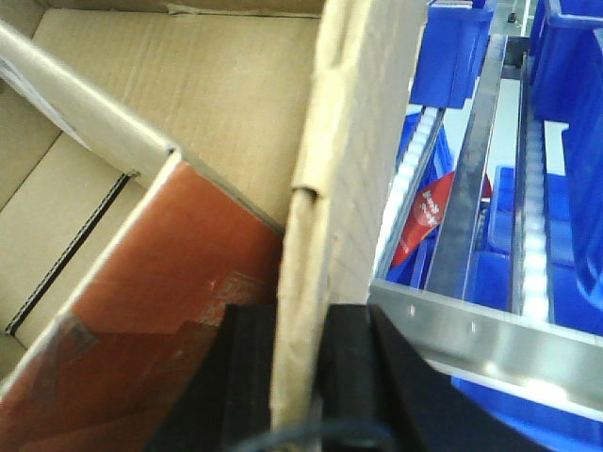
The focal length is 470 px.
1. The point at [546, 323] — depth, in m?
0.420
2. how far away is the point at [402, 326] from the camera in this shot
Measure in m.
0.435
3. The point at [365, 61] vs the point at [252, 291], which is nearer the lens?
point at [365, 61]
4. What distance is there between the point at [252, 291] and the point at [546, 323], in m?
0.365
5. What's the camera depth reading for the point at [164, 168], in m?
0.103
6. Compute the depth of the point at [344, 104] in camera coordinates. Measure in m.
0.092
